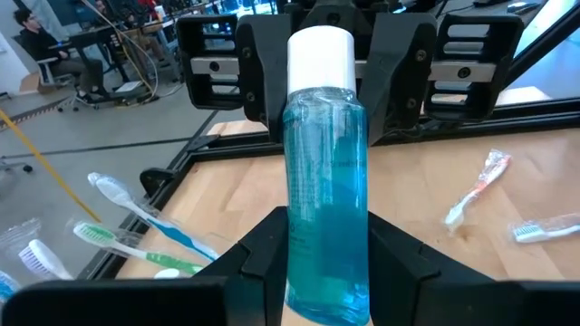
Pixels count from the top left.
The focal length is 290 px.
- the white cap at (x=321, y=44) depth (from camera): 9 centimetres
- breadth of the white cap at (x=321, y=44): 2 centimetres
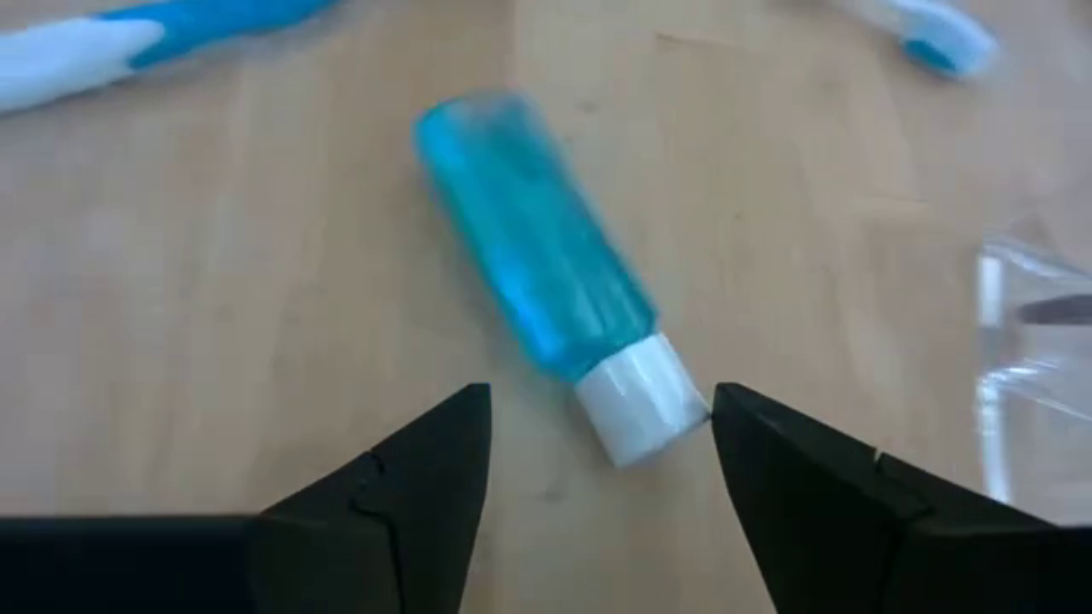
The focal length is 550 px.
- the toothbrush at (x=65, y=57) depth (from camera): 12 centimetres
